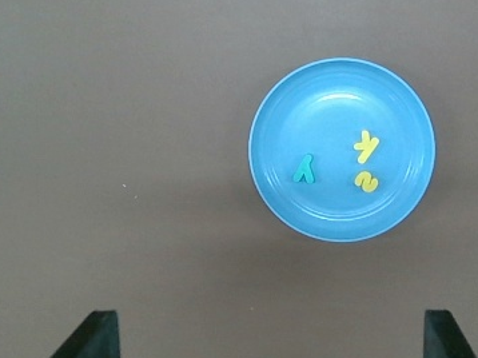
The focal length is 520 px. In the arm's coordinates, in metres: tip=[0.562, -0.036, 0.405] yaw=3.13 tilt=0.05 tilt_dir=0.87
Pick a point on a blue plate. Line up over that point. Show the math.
Blue plate: at (342, 140)
Spot straight below the gripper: (309, 135)
Error right in the picture ≈ 0.036 m
Error up in the picture ≈ -0.007 m
Picture right, in the arm's axes = (cos(yaw), sin(yaw)) = (cos(3.13), sin(3.13)) = (-1.000, 0.012)
Picture up, in the arm's axes = (-sin(yaw), cos(yaw)) = (-0.012, -1.000)
Move = error right × picture right + error up × picture up = 0.036 × (-1.000, 0.012) + (-0.007) × (-0.012, -1.000) = (-0.036, 0.007) m
New position = tip + move = (0.562, -0.036) + (-0.036, 0.007) = (0.526, -0.029) m
Distance to move = √((-0.036)² + 0.007²) = 0.037 m
Already lined up (within 0.02 m)? 0.037 ≥ 0.02, so no
